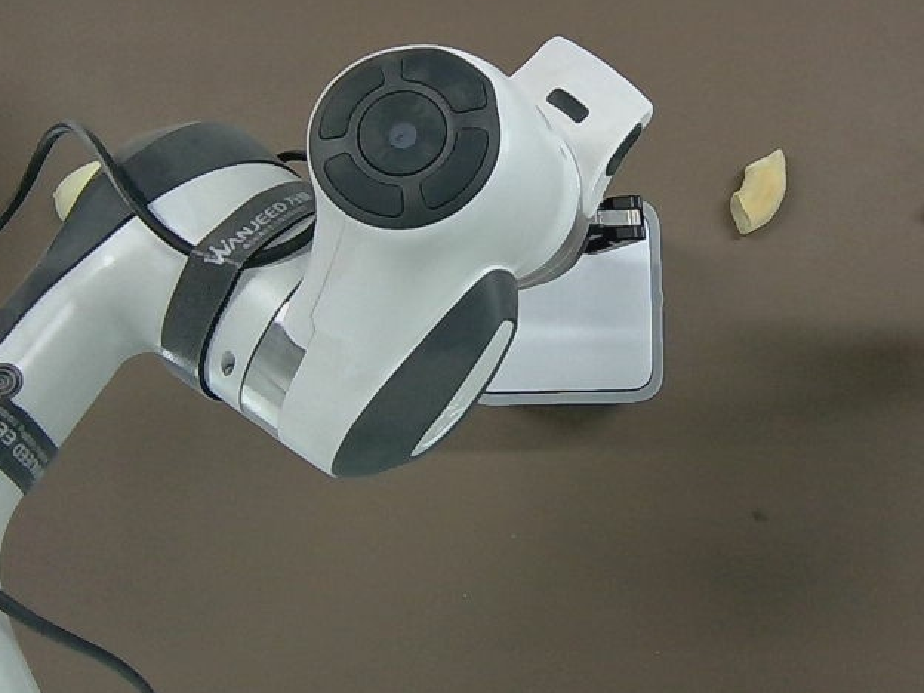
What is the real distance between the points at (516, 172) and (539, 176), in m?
0.026
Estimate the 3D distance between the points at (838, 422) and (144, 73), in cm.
66.3
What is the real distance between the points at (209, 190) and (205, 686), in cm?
57.2
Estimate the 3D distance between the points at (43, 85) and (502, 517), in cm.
54.2
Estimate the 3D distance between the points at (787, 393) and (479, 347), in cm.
50.0
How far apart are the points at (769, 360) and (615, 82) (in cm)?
41.2
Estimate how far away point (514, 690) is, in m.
0.816
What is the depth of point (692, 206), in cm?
86.1
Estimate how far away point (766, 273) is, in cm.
85.2
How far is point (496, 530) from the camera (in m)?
0.835
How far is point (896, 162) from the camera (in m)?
0.872
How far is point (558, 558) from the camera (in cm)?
83.5
